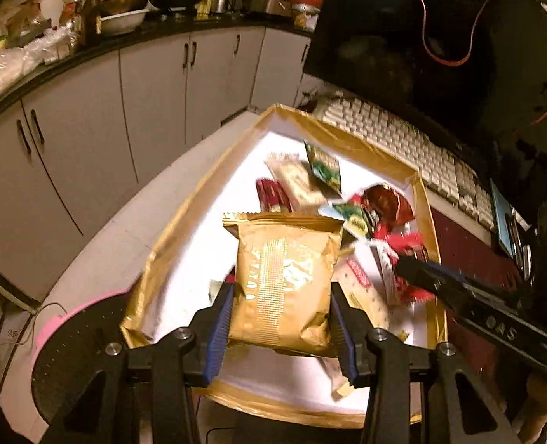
Please tell me whether the shallow box seen at column 359, row 138 or the gold snack bag seen at column 284, row 280 is farther from the camera.
Options: the gold snack bag | the shallow box
the shallow box
Determine whether the spot at pixel column 255, row 364 or the spot at pixel column 377, row 201 is closer to the camera.
Options: the spot at pixel column 255, row 364 | the spot at pixel column 377, row 201
the spot at pixel column 255, row 364
Camera distance of the spot at pixel column 222, row 65?
Options: 3.926 m | 2.074 m | 1.095 m | 0.578 m
1.095 m
Could you check which is nearer to the camera, the spot at pixel column 343, row 252 or the spot at pixel column 214, row 137?
Options: the spot at pixel column 343, row 252 | the spot at pixel column 214, row 137
the spot at pixel column 343, row 252
From where the camera sits, does the spot at pixel column 306, row 133 lie nearer than the spot at pixel column 175, row 84?
Options: Yes | No
Yes
